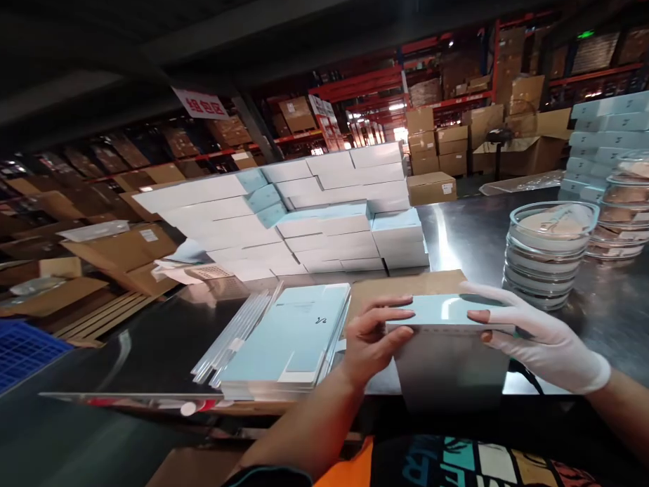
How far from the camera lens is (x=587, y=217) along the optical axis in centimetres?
29.4

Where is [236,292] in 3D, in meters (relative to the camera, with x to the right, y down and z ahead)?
(-0.372, 0.290, 1.116)

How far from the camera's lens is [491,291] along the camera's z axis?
223 millimetres

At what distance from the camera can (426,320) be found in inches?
9.23

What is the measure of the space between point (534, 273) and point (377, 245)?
391 mm

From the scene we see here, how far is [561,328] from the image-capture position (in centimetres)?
16.6

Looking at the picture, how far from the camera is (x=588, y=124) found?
64.5 cm

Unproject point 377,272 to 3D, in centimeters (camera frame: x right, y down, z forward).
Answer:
(18.2, 13.3, 74.6)

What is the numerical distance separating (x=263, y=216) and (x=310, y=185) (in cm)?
21.2

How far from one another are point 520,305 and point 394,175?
566 mm

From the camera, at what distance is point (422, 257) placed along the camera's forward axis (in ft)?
2.068

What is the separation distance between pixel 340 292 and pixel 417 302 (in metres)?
0.349

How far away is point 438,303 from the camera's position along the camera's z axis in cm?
25.4

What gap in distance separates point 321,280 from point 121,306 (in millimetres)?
2602

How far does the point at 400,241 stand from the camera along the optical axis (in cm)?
60.4

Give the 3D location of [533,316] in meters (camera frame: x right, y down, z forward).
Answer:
(0.205, 0.097, 0.179)

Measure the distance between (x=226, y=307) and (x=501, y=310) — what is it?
3.941 feet

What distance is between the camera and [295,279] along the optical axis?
875mm
